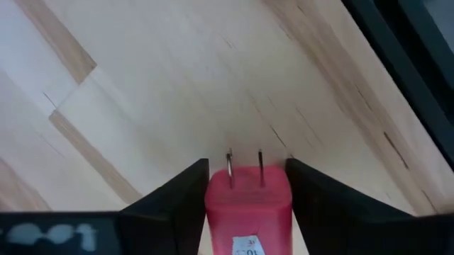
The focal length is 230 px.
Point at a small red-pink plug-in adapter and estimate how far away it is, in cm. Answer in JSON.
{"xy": [248, 197], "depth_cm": 8.5}
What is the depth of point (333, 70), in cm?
9.4
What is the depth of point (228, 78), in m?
0.102
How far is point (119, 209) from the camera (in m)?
0.134
